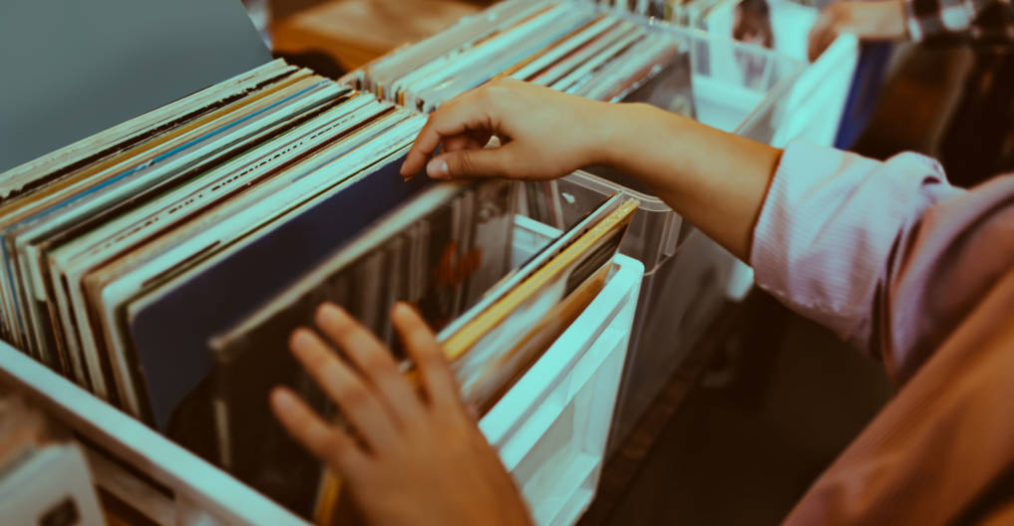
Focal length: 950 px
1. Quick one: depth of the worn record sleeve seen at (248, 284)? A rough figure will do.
Approx. 30 in.
